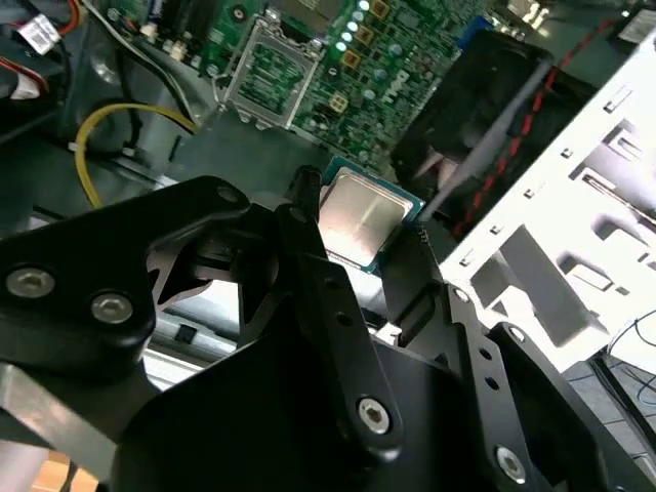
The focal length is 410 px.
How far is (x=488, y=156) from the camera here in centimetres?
18.5

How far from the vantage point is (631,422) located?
3.609 feet

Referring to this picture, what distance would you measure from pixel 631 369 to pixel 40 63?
230.6 cm

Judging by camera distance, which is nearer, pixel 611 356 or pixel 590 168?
pixel 590 168

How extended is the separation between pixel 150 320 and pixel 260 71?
0.895ft

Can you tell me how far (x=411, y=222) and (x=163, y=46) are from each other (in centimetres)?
22.6

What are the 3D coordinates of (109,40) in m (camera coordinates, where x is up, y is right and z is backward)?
(0.148, -0.159, -0.293)

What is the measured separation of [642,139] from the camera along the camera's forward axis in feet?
1.058

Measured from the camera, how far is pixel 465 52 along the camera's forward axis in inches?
9.49

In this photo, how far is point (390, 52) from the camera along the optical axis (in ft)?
0.956

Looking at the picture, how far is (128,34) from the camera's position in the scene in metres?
0.281

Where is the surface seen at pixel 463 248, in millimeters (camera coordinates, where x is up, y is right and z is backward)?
(-2, 66, -197)

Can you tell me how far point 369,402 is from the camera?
2.55 inches

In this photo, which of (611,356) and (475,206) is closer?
(475,206)

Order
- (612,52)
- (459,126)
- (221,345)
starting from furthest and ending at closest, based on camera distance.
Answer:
1. (221,345)
2. (459,126)
3. (612,52)

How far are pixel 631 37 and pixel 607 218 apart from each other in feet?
0.898

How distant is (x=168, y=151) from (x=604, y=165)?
37.7 cm

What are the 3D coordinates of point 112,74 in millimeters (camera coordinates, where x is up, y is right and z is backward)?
(130, -164, -307)

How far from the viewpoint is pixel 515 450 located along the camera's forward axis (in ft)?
0.230

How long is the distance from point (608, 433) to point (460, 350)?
38mm

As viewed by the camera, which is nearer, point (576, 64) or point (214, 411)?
point (214, 411)

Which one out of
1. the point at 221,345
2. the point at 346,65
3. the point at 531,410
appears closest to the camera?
the point at 531,410

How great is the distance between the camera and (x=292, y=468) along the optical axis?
57 millimetres
